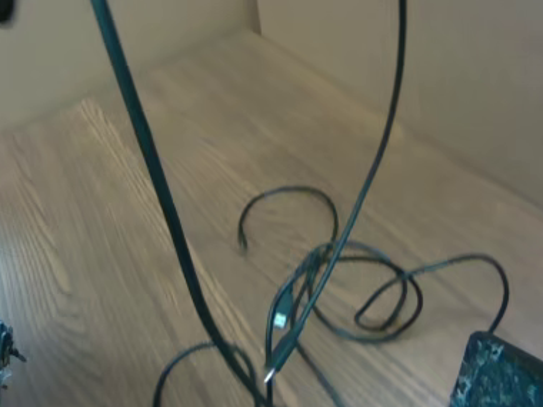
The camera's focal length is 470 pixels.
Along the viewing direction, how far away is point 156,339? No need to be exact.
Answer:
526 mm
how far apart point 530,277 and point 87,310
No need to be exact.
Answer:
513 mm
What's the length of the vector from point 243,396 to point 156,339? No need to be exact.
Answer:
122 mm
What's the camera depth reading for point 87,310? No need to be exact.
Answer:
563 mm
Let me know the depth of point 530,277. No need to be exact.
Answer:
528 mm
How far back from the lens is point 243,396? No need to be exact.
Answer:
471 mm
